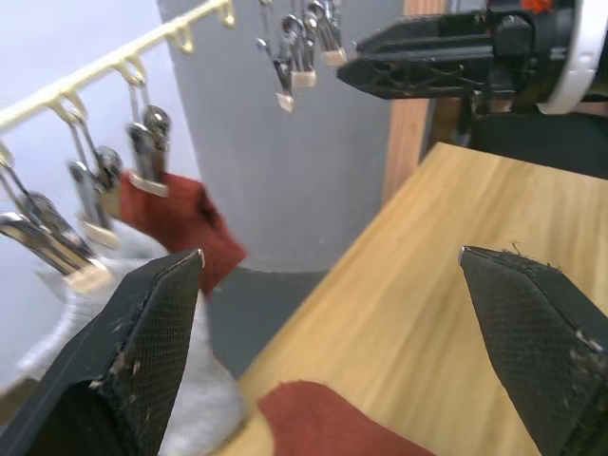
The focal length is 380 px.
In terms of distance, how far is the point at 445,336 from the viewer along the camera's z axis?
1.046ft

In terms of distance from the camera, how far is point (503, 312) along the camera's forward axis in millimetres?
84

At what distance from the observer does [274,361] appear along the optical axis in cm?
31.4

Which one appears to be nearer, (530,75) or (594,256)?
(530,75)

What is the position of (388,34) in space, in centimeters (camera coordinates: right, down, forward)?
(4.0, -9.1, 17.6)

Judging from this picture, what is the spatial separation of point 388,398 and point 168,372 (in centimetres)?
24.7

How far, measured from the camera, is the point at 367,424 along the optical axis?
26.8 cm

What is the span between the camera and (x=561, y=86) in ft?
0.53

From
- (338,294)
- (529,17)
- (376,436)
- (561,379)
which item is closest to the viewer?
(561,379)

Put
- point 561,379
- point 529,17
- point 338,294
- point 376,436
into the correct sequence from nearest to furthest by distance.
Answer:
point 561,379
point 529,17
point 376,436
point 338,294

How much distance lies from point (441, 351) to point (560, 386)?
264 mm

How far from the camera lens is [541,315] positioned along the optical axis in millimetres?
71

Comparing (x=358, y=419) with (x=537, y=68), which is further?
(x=358, y=419)

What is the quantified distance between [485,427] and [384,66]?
0.25m

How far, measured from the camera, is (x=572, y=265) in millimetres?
380

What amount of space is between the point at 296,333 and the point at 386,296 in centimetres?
9.4

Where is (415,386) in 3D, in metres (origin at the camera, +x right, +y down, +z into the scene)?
(0.087, 0.125, 0.287)

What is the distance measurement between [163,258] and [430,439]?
25.0 cm

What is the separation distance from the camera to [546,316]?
6.9 cm

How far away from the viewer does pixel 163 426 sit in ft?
0.24

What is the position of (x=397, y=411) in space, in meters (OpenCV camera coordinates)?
(0.070, 0.138, 0.273)

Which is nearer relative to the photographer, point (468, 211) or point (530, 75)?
point (530, 75)

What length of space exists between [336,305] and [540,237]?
0.25m
